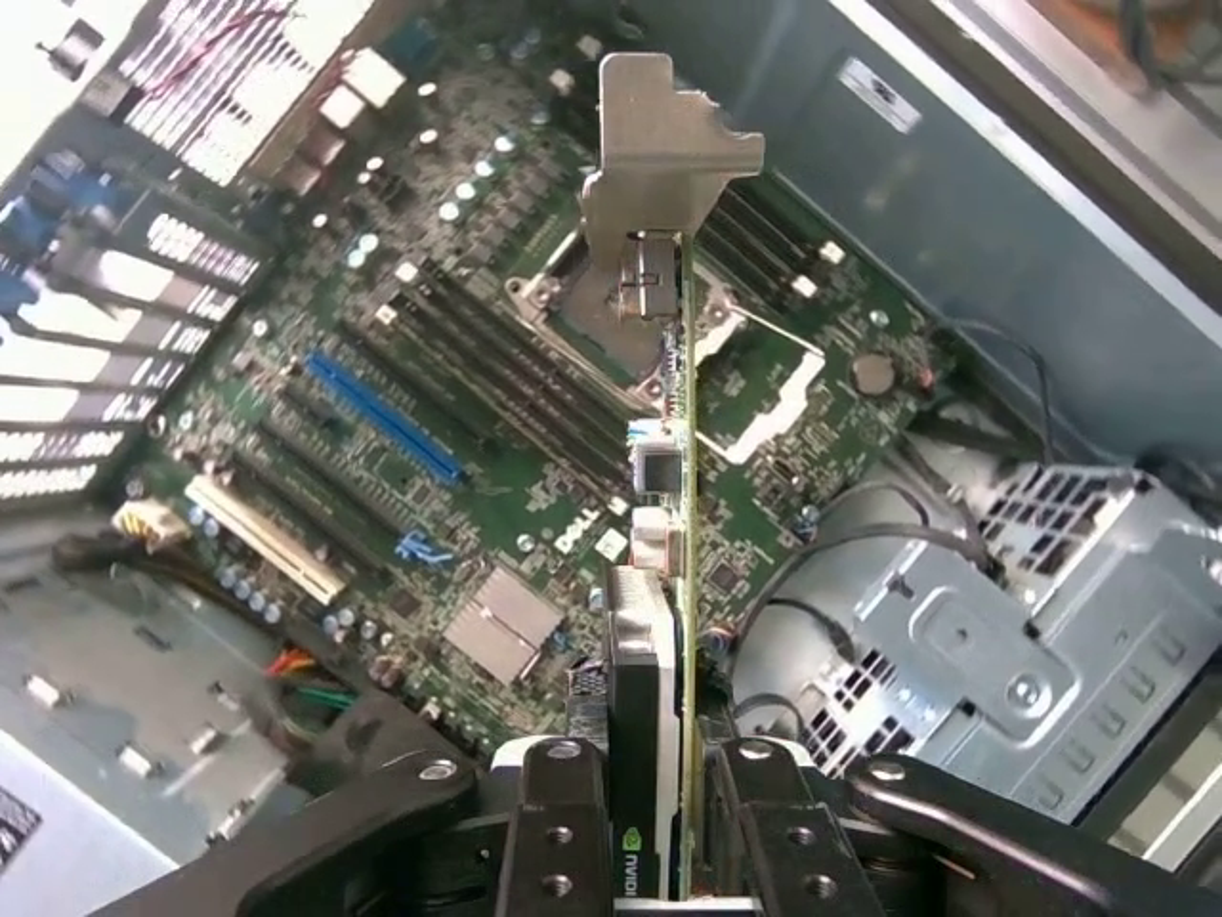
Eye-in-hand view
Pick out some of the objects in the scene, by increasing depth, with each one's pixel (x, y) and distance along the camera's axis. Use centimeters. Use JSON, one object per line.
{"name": "black cable", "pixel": [73, 553], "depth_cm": 30.1}
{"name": "black cable", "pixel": [1188, 480], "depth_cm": 30.4}
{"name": "black cable", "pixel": [969, 549], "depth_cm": 30.6}
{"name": "black cable", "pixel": [1035, 358], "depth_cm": 32.8}
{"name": "black cable", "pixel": [178, 568], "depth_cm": 35.4}
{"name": "green motherboard", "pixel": [436, 392], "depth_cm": 36.1}
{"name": "black cable", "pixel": [760, 700], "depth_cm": 36.6}
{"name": "black cable", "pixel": [1135, 27], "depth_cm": 38.0}
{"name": "black cable", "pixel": [934, 426], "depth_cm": 38.2}
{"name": "black cable", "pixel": [909, 451], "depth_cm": 38.3}
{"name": "black cable", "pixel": [842, 642], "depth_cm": 38.3}

